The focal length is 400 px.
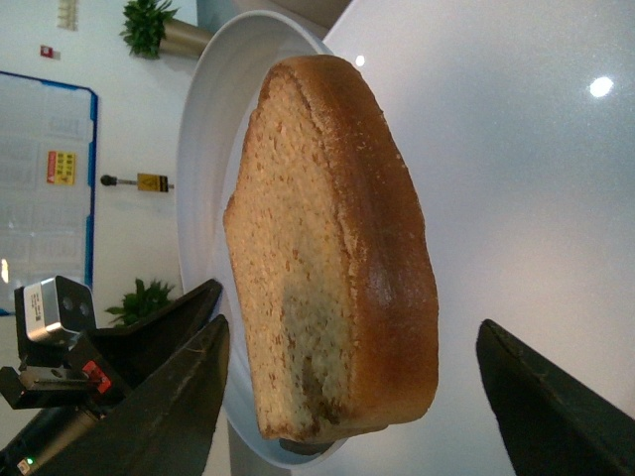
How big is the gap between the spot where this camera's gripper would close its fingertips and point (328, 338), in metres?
0.015

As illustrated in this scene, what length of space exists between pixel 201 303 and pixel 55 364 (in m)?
0.101

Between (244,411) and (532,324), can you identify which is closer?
(244,411)

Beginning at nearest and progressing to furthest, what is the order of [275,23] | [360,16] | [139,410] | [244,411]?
1. [139,410]
2. [275,23]
3. [244,411]
4. [360,16]

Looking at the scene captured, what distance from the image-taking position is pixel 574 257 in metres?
0.344

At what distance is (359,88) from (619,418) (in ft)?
0.269

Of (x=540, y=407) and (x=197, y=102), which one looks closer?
(x=540, y=407)

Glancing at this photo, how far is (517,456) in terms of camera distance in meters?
0.085

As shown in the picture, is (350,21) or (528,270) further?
(350,21)

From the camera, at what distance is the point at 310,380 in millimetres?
102

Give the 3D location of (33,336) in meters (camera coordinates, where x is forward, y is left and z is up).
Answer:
(0.247, 0.180, -0.060)

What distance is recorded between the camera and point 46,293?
25.9 cm

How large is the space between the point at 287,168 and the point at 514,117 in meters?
0.372

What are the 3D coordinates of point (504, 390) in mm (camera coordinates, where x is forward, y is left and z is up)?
(88, -42, -33)

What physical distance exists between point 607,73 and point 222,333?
0.389 meters

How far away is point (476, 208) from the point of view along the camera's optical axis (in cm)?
43.1

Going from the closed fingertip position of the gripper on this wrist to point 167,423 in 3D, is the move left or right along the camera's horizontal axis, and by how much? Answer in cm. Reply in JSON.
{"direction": "left", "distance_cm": 3.4}

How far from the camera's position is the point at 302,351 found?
0.107m

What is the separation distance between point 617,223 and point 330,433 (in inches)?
13.10

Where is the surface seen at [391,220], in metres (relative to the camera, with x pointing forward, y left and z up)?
(0.076, -0.014, 0.004)

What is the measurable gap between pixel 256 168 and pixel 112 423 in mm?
98

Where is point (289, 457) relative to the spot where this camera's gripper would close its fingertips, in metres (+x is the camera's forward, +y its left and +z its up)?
(0.066, 0.020, -0.069)

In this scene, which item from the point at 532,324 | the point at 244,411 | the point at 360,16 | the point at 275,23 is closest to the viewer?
the point at 275,23

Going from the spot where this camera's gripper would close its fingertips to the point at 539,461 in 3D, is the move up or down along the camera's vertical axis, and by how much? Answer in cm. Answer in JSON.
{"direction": "down", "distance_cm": 2.1}

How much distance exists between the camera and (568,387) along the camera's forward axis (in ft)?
0.247

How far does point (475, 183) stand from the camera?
0.434 metres

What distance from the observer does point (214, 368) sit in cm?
9.1
